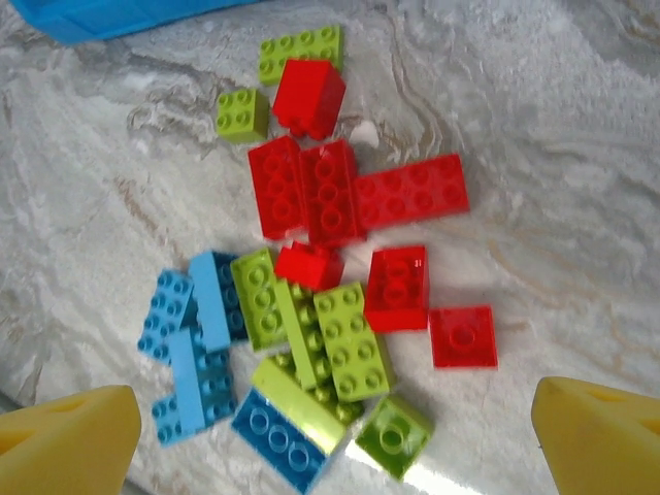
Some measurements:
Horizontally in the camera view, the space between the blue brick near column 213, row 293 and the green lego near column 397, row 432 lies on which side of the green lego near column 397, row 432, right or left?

left

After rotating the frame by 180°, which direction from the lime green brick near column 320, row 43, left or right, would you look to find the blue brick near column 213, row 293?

right

